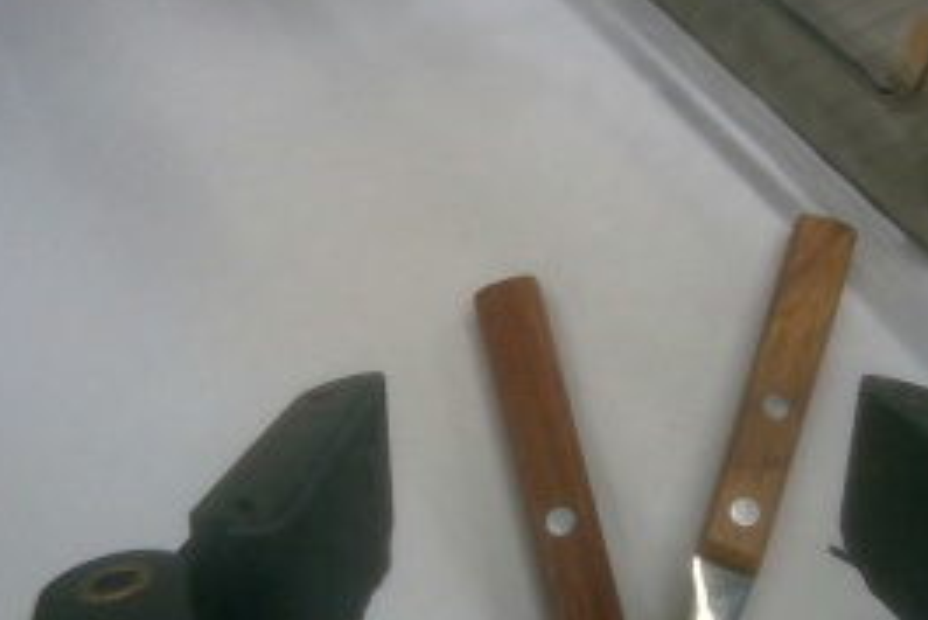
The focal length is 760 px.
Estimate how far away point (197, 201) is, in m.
0.205
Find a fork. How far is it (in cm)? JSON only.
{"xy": [544, 478], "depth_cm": 16.2}
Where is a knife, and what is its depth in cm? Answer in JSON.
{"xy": [772, 408], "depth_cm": 17.0}
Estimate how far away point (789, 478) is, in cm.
17.5
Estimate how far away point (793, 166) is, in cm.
21.9
